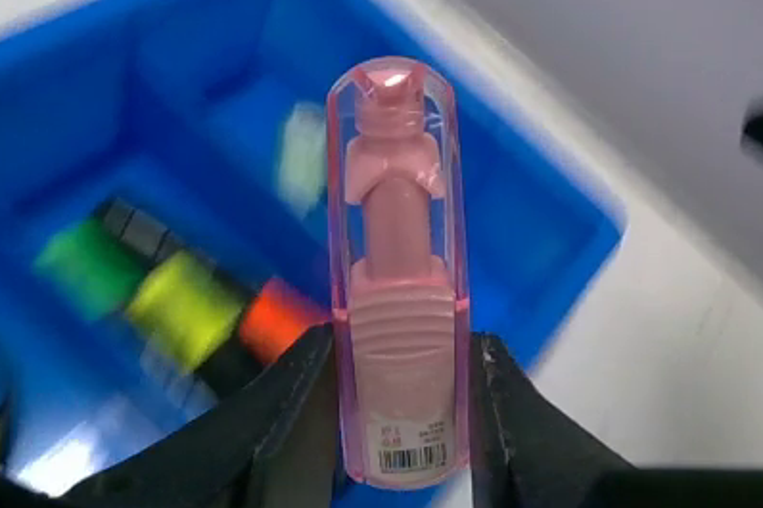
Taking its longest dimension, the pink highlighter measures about 8.0 cm.
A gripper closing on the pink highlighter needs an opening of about 2.4 cm.
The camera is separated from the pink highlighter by 13.4 cm.
